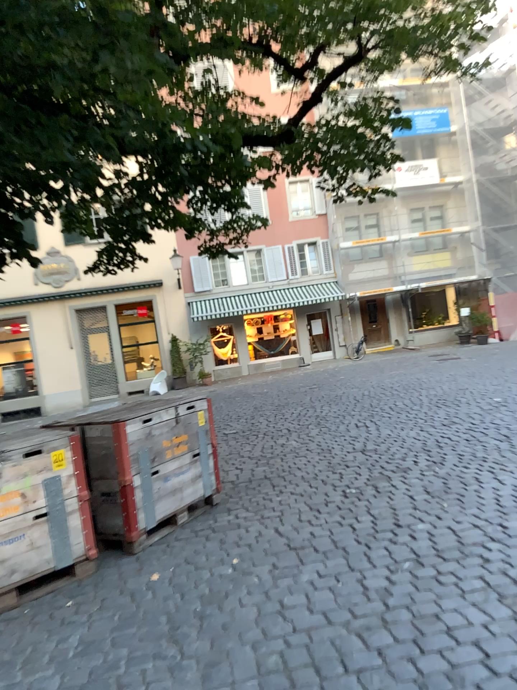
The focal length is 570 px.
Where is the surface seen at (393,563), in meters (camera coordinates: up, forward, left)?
(-1.32, 3.33, -0.80)

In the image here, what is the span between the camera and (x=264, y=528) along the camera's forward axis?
4.18 metres

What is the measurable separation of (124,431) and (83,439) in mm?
316

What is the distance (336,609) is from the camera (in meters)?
2.86

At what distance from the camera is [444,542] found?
355 centimetres

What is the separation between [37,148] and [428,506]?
3.84 meters

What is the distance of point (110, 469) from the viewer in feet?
13.6

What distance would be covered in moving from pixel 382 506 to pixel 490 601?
5.07 feet

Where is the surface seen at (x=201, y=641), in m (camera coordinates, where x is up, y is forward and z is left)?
(-1.45, 2.72, 0.26)

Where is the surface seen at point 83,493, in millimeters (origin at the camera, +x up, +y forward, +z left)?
(-1046, 3818, 1168)

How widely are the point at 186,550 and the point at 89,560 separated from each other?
2.13ft

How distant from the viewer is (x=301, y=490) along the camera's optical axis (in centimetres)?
493

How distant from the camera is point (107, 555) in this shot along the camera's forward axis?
404cm

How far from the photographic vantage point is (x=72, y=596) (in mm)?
3443

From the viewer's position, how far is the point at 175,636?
2803mm

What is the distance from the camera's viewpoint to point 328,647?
2525 millimetres
